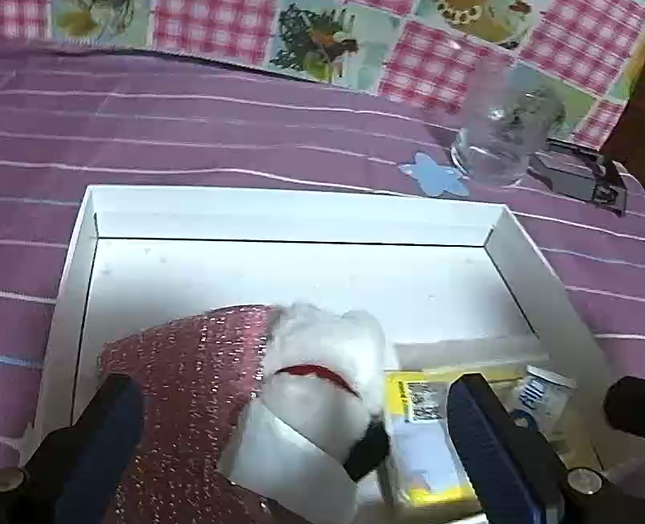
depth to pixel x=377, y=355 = 21.3 cm.
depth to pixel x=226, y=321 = 19.6 cm.
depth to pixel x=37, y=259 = 25.4 cm.
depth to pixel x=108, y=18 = 43.9 cm.
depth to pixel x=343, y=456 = 17.8 cm.
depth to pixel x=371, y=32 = 45.3 cm.
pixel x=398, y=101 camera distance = 50.8 cm.
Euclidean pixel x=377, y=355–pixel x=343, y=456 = 5.0 cm.
